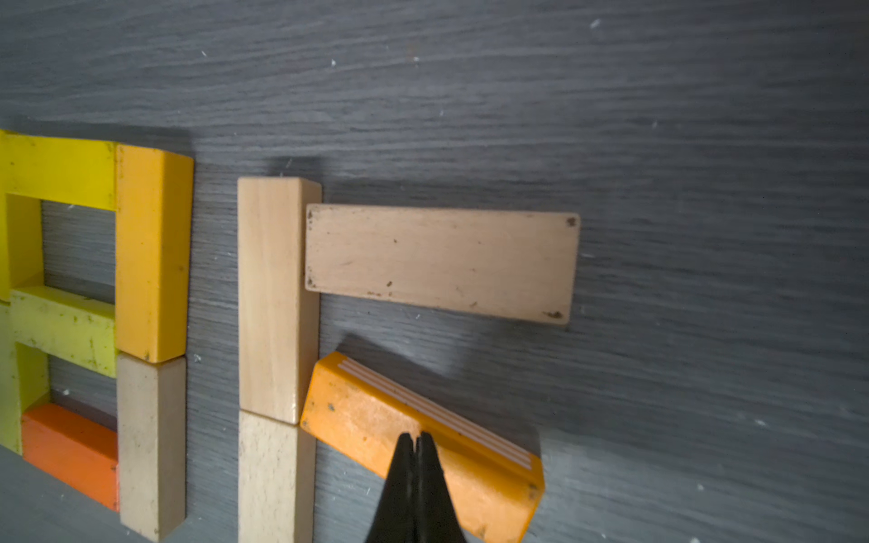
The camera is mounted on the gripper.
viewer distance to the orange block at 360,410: 11.2 cm
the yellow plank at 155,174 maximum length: 9.0 cm
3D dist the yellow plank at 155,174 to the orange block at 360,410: 12.8 cm
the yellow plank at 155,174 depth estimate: 13.0 cm
